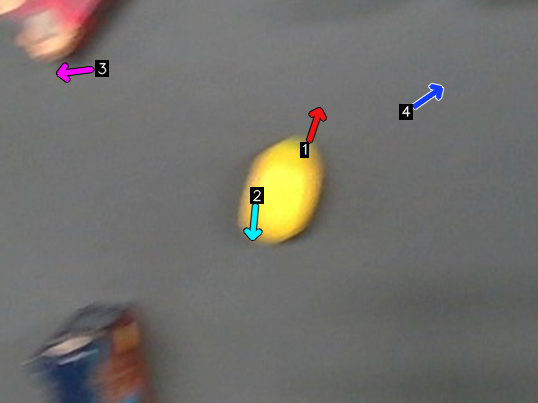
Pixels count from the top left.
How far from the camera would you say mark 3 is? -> approximately 58.8 cm
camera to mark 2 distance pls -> approximately 60.3 cm
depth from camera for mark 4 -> approximately 57.2 cm
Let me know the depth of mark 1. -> approximately 58.2 cm
